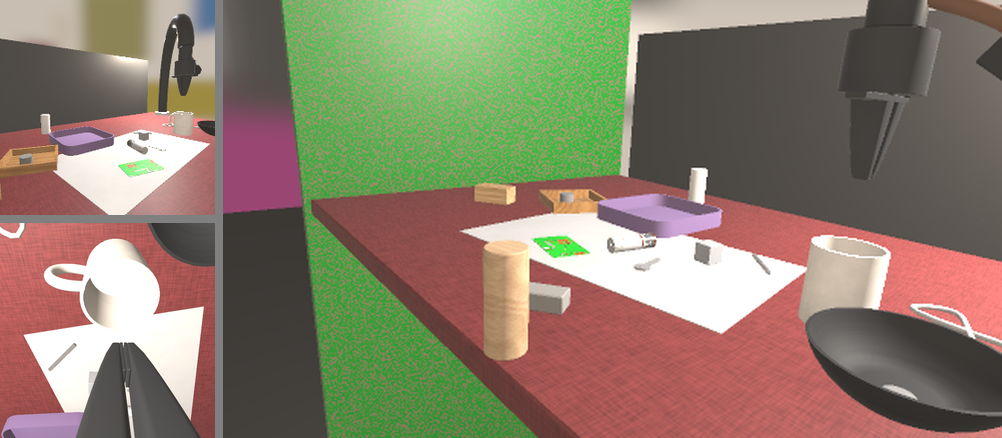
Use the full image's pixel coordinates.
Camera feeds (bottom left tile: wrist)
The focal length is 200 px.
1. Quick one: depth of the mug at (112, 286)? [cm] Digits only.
24.1
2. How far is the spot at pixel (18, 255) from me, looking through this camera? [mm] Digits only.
224
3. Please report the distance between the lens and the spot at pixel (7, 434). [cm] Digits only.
40.7
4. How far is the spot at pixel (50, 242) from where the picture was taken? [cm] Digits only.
21.6
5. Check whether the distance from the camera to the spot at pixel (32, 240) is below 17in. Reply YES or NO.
YES
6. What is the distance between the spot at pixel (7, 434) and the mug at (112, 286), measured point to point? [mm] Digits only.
377
